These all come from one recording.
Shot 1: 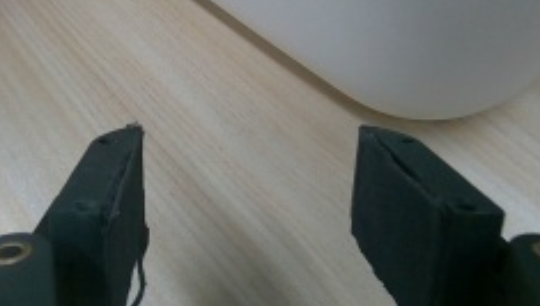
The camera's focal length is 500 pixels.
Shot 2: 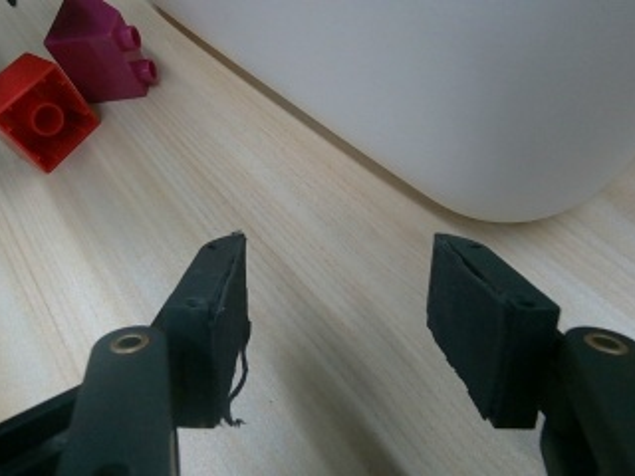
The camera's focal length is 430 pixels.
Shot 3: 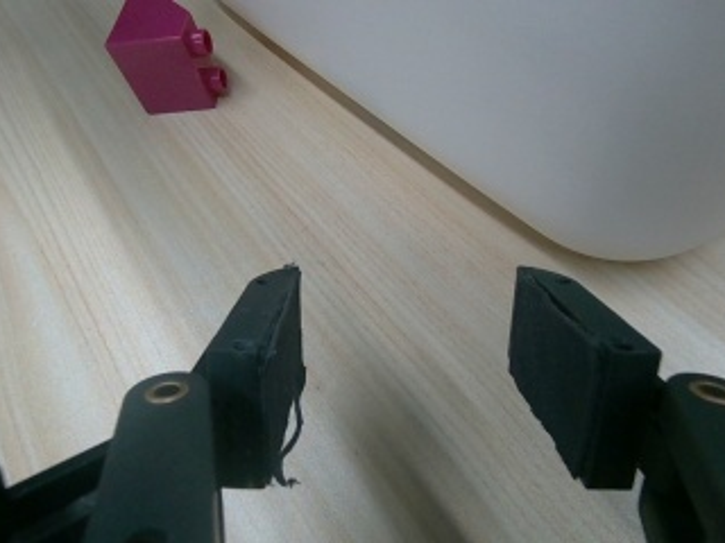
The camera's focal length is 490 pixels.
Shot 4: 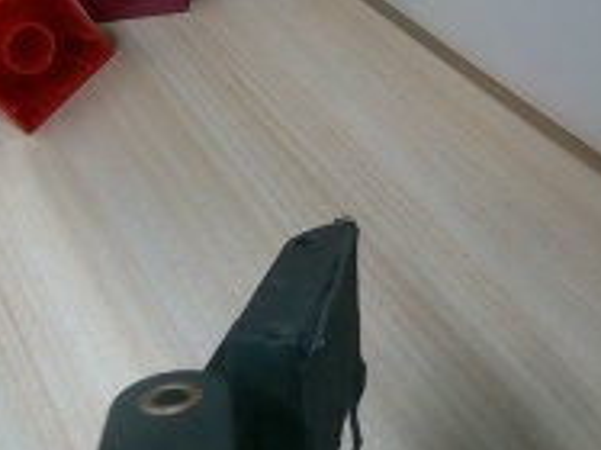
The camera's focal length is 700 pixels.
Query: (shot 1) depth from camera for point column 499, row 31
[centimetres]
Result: 10.6 cm
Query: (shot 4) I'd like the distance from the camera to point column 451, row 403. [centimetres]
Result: 12.6 cm
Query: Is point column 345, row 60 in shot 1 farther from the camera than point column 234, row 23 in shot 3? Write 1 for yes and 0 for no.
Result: 0
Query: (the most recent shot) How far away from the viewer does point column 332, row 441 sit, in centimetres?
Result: 7.9 cm
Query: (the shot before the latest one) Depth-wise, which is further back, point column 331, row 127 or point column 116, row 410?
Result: Point column 331, row 127
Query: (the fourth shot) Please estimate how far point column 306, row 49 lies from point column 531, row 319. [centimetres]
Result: 9.5 cm
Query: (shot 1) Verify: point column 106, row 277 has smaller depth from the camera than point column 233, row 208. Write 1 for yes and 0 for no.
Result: 1
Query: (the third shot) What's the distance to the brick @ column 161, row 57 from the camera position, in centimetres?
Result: 17.6 cm
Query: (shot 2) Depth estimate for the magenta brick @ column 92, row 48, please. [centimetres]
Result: 16.7 cm
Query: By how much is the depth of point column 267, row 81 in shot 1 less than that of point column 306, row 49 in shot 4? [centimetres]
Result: 2.9 cm
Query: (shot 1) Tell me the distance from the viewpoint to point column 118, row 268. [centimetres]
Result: 7.4 cm
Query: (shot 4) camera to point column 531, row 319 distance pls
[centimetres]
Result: 12.9 cm
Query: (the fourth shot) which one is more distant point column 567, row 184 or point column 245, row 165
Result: Point column 245, row 165
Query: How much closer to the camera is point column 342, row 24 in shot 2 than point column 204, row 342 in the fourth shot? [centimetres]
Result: 4.0 cm
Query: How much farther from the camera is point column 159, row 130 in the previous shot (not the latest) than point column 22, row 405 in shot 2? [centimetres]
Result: 6.9 cm
